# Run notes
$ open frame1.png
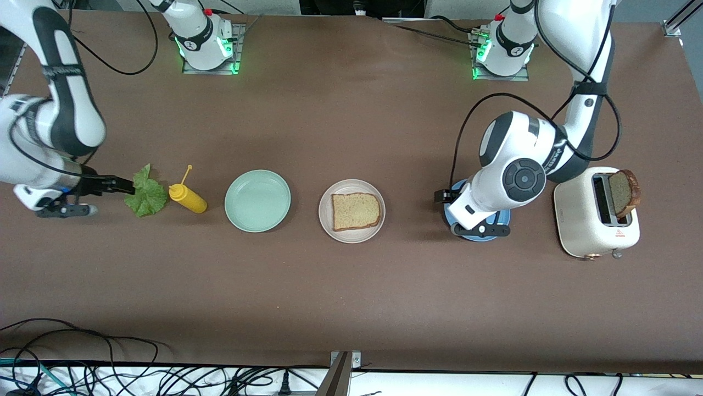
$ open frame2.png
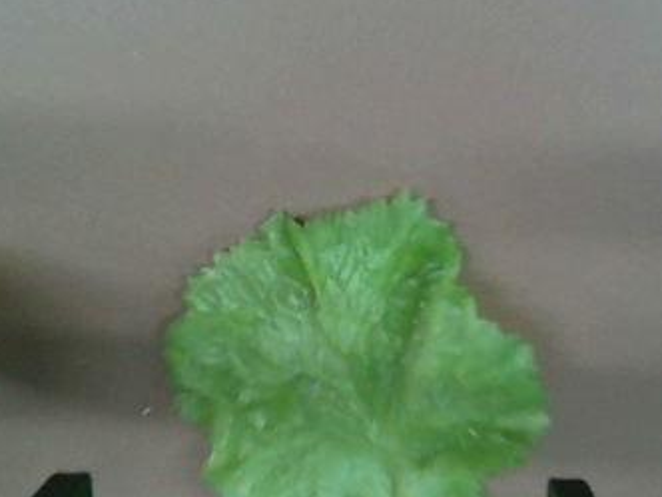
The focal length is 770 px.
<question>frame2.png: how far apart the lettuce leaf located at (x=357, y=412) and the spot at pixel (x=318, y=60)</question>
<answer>Around 114 millimeters.</answer>
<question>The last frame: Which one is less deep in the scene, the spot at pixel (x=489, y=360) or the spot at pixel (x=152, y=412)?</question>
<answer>Looks like the spot at pixel (x=489, y=360).</answer>
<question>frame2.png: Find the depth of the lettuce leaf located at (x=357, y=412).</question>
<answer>Maybe 256 millimeters.</answer>
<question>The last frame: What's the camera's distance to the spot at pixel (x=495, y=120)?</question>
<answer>I'd say 233 millimeters.</answer>
